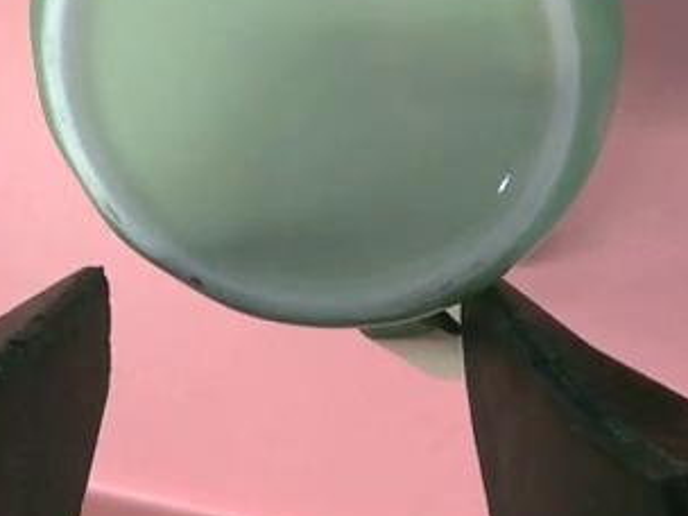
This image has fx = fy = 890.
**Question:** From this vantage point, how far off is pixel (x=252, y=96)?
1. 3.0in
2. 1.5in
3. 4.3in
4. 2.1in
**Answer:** 3

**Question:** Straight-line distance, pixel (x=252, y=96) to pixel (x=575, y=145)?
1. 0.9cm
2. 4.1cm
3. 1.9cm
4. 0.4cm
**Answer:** 2

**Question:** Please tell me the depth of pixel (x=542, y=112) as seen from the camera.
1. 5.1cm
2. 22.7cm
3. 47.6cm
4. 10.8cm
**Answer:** 4

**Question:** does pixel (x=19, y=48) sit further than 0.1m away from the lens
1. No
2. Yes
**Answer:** 2

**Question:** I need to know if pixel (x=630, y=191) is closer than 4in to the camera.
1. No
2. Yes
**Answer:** 1

